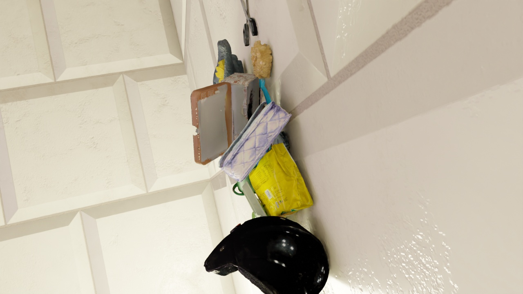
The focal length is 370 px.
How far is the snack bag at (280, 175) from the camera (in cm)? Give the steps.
Edges: (272, 145), (305, 208)
True span: about 17.4 cm
Span in the image = sqrt((305 - 272)^2 + (208 - 145)^2) = 71 px
Distance = focal length * true span / span in the image = 370 * 17.4 / 71 = 90.7 cm
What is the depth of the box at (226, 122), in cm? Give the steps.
Edges: (253, 74), (196, 162)
True span: about 26.1 cm
Span in the image = sqrt((253 - 196)^2 + (162 - 74)^2) = 105 px
Distance = focal length * true span / span in the image = 370 * 26.1 / 105 = 92.0 cm
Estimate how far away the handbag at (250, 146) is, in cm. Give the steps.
Edges: (280, 106), (228, 175)
True span: about 19.6 cm
Span in the image = sqrt((280 - 228)^2 + (175 - 106)^2) = 86 px
Distance = focal length * true span / span in the image = 370 * 19.6 / 86 = 84.3 cm
